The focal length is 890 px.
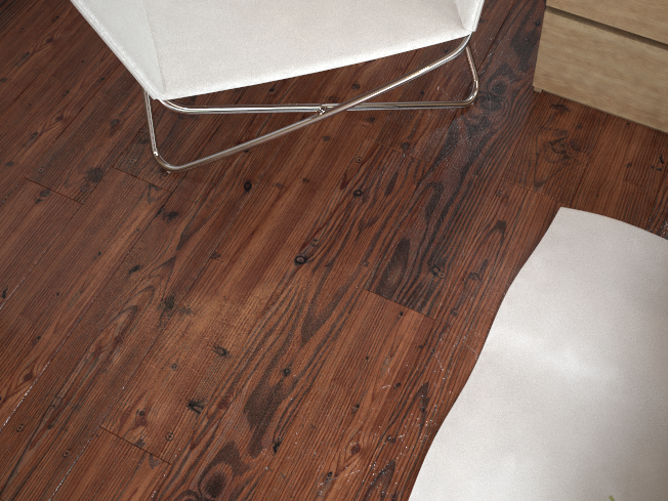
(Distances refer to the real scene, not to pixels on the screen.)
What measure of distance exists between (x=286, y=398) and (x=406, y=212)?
380mm

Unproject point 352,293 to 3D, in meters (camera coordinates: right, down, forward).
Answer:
(0.03, 0.07, 1.55)

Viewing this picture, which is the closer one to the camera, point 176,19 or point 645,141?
point 176,19

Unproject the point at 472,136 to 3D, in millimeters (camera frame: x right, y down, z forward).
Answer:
(263, -213, 1677)

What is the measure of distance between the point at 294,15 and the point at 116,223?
0.50 meters

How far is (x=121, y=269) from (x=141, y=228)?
0.27ft

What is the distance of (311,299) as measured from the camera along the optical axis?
5.10ft

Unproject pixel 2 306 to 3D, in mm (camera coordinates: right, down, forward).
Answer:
(-555, 87, 1595)

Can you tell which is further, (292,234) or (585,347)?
(292,234)

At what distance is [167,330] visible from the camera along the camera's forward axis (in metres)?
1.55

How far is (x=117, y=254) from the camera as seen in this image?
5.32 feet

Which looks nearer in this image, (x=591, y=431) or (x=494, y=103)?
(x=591, y=431)

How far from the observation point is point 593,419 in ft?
4.64

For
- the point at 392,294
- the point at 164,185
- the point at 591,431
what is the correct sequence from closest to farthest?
the point at 591,431
the point at 392,294
the point at 164,185

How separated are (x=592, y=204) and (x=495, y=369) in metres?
0.36

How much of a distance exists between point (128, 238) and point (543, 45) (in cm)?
82

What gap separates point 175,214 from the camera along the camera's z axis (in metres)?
1.65

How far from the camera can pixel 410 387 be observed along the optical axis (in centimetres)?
147

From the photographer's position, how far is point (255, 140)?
5.19 ft

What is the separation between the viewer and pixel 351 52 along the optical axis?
1.39 meters

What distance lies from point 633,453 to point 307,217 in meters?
0.66

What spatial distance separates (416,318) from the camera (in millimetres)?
1522

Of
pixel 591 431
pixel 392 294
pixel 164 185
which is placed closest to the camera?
pixel 591 431
